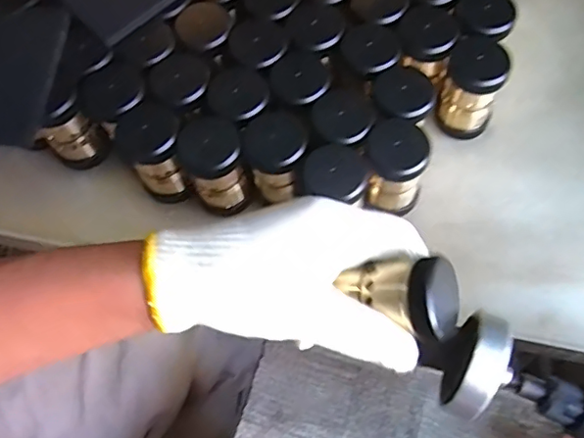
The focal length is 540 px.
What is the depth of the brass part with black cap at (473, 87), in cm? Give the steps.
Endpoints: (489, 38), (453, 137)
Real size ~ 8.4 cm
Apparent size = sqrt((489 - 453)**2 + (137 - 38)**2) = 105 px
Depth = focal length * real size / apparent size = 540 * 8.4 / 105 = 43.2 cm
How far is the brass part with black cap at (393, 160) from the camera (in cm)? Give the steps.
Endpoints: (398, 119), (398, 215)
Real size ~ 7.2 cm
Apparent size = 215 - 119 = 96 px
Depth = focal length * real size / apparent size = 540 * 7.2 / 96 = 40.5 cm
